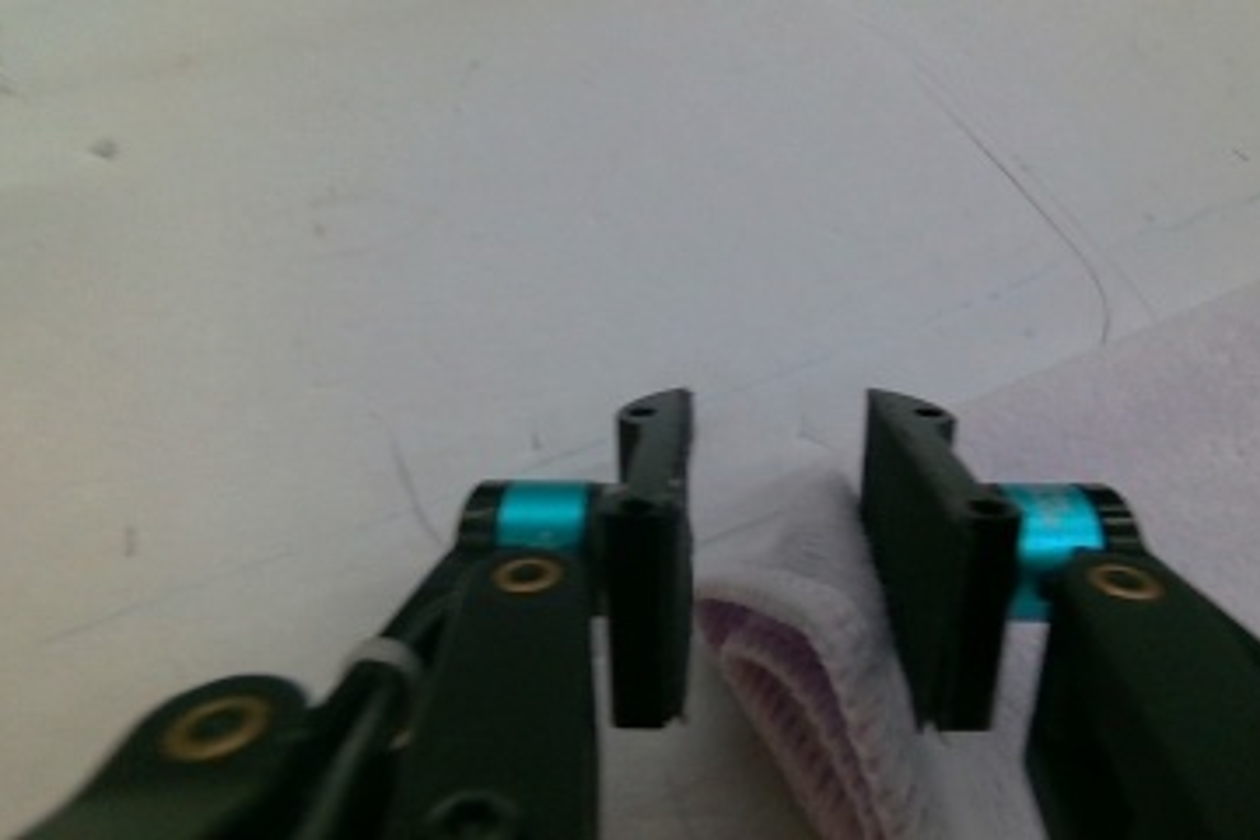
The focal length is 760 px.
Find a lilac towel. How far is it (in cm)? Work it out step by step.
Position in the image: (792, 621)
Opposite edges: (740, 695), (891, 648)
Span in the image = √((891 - 740)² + (695 - 648)²) = 158 px
True span ≈ 1.9 cm
Distance from the camera = focal length · true span / span in the image = 760 · 1.9 / 158 = 9.1 cm
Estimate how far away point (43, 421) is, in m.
0.131
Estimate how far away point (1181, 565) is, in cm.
12.6
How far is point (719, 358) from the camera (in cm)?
14.4
